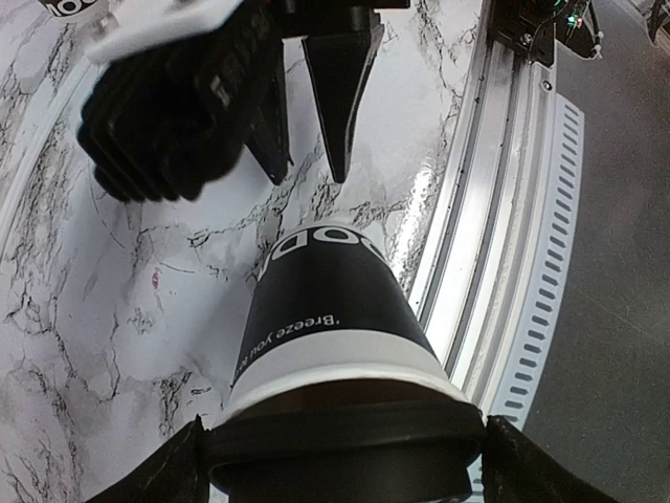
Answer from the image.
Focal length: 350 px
Prompt: Given the point at 514,208 and the point at 91,322, return the one closer to the camera.
Response: The point at 91,322

Prompt: Estimate the camera's range to the point at 453,223. (Unit: cm)
Response: 22.5 cm

Prompt: depth of the point at 133,189
(Unit: cm)
Response: 6.1 cm

Prompt: What distance separates the point at 495,129 from the camera, in cm?
Response: 23.8 cm

